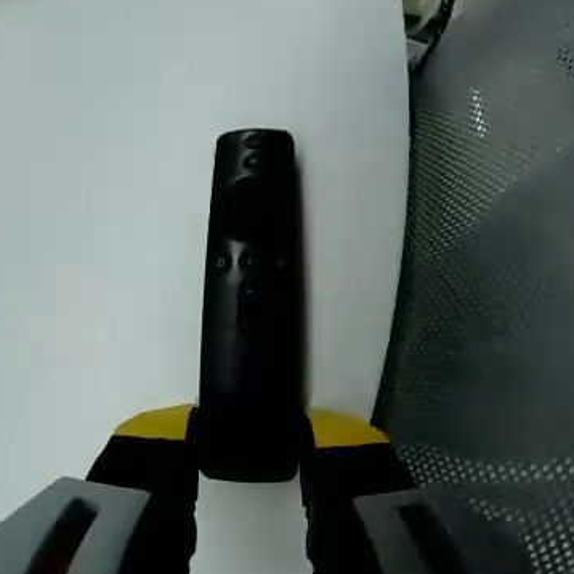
### From this photo, how wide is the remote control? (in cm) Reply in plain English.
Somewhere near 3.5 centimetres.

### distance from camera to the white table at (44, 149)? (in cm) Reply in plain English.
Maybe 17.5 centimetres.

